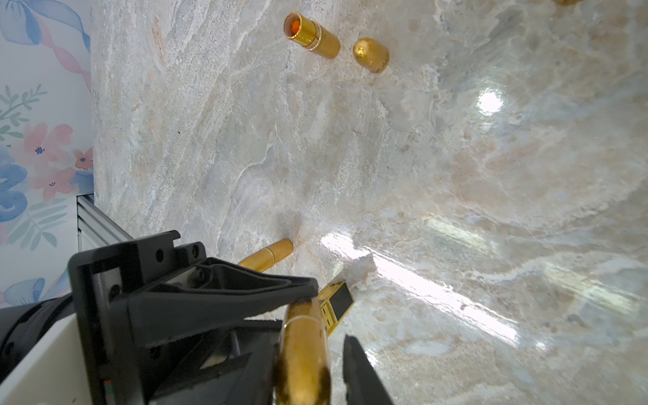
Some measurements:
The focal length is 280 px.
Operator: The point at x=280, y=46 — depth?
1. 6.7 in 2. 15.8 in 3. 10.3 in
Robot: 3
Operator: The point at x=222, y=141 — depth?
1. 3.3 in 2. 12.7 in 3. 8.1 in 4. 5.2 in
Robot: 2
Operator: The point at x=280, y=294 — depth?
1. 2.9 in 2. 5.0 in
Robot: 2
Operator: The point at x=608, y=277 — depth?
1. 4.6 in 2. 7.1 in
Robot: 2
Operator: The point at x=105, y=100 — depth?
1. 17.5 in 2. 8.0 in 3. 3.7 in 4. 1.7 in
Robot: 1
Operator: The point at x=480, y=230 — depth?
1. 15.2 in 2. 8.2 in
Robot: 2
